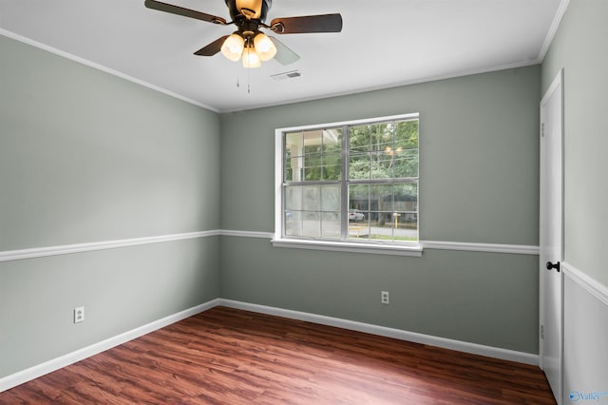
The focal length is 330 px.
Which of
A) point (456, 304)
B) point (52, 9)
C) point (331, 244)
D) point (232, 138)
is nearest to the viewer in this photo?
point (52, 9)

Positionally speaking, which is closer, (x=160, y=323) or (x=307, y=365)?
(x=307, y=365)

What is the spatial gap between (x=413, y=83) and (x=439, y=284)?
6.46 feet

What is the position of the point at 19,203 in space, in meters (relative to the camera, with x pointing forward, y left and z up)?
(2.49, 2.12, -0.01)

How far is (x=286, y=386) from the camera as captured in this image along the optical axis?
8.18ft

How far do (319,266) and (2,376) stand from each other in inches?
109

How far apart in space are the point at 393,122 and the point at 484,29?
1.30 meters

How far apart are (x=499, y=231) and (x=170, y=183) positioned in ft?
11.0

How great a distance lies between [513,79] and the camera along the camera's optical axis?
2.88m

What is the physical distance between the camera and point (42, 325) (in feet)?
8.58

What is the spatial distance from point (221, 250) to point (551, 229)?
3549 millimetres

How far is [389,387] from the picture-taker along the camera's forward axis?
2.49m

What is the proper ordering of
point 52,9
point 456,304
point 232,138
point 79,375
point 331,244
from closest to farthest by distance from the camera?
point 52,9 → point 79,375 → point 456,304 → point 331,244 → point 232,138

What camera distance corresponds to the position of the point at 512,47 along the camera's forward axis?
256 cm

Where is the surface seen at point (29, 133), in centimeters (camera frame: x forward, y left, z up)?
(255, 209, 53)

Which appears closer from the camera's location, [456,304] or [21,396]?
[21,396]

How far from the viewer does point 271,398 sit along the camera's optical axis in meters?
2.33

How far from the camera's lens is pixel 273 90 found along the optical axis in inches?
142

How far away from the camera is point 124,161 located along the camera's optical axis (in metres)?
3.26

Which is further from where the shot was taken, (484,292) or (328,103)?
(328,103)

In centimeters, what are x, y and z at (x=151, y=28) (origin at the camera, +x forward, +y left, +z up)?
(233, 106, 122)

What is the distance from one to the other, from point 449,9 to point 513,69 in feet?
3.89

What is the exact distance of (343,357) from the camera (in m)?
2.95
